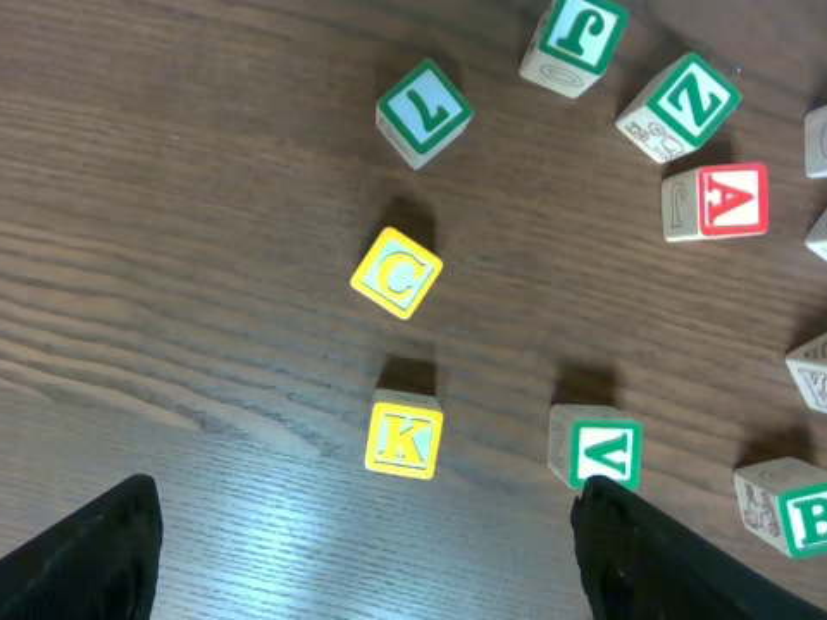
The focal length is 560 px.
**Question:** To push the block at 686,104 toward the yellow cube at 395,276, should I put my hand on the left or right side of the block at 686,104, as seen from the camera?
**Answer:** right

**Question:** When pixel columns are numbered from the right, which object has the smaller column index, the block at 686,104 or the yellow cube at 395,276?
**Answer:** the block

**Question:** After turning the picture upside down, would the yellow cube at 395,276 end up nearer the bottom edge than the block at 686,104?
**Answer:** no

